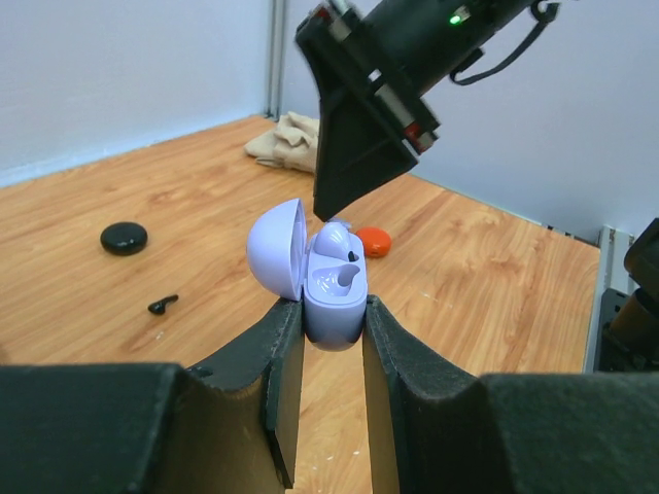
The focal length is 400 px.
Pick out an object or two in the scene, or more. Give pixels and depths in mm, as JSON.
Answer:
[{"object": "black case", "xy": [124, 238], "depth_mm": 451}, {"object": "lavender charging case", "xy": [332, 298], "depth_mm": 122}]

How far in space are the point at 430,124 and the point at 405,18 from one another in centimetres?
5.7

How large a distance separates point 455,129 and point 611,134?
0.248m

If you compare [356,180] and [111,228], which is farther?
[111,228]

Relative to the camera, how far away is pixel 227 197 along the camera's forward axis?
58.8 centimetres

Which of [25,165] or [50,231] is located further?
[25,165]

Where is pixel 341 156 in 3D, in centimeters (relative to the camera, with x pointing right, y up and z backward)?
(0.3, 6.0, -25.7)

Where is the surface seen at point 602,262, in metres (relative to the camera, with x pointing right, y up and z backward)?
(0.395, -0.018, -0.589)

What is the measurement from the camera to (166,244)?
0.480m

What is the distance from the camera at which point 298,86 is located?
0.900m

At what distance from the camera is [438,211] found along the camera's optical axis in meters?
0.645

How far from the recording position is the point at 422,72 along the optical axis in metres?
0.224

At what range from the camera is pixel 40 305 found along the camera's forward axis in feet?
1.245

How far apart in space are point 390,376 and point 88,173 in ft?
2.124

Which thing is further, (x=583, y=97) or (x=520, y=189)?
(x=520, y=189)

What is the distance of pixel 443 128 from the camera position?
2.500 feet

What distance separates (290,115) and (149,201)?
0.340m

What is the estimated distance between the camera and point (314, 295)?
0.123 m
